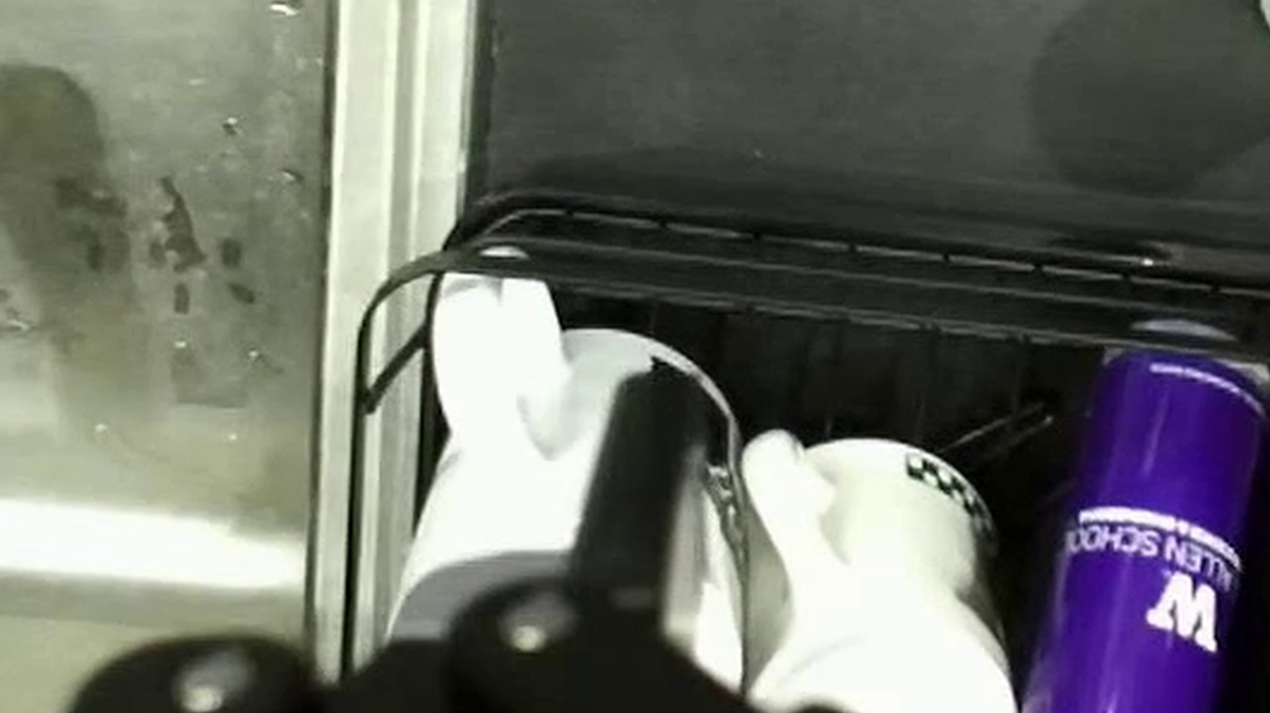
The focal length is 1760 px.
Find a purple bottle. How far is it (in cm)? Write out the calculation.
Position in the image: (1139, 577)
Edges: (1049, 588), (1230, 628)
Apparent size = √((1230 − 1049)² + (628 − 588)²) = 185 px
Real size ≈ 4.6 cm
Depth = focal length × real size / apparent size = 1760 × 4.6 / 185 = 43.8 cm
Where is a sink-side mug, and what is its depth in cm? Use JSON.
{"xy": [493, 512], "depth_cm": 41.1}
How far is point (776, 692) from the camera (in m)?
0.42
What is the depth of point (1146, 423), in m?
0.47
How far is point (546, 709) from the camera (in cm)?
10.4
